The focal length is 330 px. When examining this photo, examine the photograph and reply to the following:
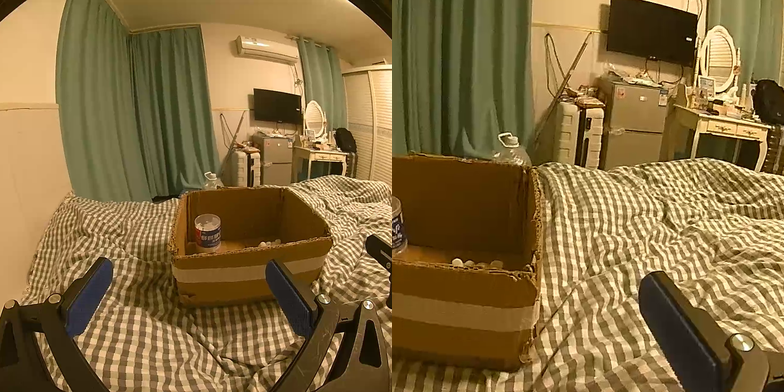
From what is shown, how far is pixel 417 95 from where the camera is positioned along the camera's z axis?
2.028 metres

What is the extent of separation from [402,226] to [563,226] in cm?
24.4

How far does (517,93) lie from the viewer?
84.34 inches

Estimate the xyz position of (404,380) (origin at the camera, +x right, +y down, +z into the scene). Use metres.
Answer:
(-0.166, 0.188, 0.245)

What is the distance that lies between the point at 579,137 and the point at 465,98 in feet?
2.777

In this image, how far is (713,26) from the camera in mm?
2196

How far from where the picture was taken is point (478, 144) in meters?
2.115

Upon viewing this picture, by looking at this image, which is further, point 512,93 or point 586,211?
point 512,93

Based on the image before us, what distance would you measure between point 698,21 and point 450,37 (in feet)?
6.158

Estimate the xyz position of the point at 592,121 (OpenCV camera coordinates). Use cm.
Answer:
(3.2, -44.2, 192.0)

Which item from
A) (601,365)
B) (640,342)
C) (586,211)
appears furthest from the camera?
(586,211)

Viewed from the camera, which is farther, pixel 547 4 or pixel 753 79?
pixel 753 79

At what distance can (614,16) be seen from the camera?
79.85 inches

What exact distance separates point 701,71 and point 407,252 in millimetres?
2415

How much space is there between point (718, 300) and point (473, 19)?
85.89 inches

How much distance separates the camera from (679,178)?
793mm

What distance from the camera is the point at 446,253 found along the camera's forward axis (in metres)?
0.438

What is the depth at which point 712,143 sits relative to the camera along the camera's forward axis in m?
2.399

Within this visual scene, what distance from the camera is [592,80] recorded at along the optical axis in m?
2.234

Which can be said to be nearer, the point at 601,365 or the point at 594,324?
the point at 601,365

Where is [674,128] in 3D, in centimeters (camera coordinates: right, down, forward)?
(65.4, -47.5, 230.8)

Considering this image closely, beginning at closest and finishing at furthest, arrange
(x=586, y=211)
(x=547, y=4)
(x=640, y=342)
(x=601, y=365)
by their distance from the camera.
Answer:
(x=601, y=365) → (x=640, y=342) → (x=586, y=211) → (x=547, y=4)

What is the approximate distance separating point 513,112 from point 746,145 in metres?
1.868
